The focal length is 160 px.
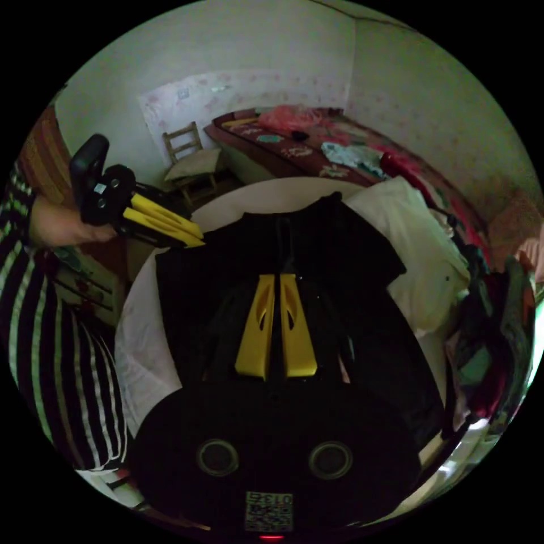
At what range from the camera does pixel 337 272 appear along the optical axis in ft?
1.266

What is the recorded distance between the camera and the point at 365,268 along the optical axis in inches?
14.23

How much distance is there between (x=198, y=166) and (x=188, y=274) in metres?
1.585

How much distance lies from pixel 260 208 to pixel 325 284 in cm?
32.6

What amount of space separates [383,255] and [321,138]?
1.346m

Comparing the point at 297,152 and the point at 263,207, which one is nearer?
the point at 263,207

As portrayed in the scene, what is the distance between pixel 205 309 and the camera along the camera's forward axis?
349 mm

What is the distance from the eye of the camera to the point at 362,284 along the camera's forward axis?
369 millimetres

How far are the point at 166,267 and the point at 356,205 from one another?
22.08 inches

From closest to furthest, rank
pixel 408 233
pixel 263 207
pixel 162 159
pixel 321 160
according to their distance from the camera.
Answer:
1. pixel 408 233
2. pixel 263 207
3. pixel 321 160
4. pixel 162 159

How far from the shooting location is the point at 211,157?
4.499 feet

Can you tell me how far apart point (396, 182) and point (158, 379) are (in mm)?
899

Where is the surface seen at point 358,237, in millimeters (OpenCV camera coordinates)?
(214, -102, 364)

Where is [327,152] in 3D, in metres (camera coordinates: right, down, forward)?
(0.362, -0.849, 0.846)

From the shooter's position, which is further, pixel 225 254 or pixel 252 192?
pixel 252 192

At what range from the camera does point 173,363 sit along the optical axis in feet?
0.984

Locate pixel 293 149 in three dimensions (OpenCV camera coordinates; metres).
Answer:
(0.137, -0.898, 0.900)

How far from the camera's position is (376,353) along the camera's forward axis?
30.4 cm

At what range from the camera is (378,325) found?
33.2 centimetres

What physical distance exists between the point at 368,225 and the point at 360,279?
14.1 cm

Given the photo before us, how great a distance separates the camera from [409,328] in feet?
1.045

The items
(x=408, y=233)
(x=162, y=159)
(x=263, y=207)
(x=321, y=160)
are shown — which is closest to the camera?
(x=408, y=233)

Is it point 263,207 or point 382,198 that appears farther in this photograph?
point 263,207
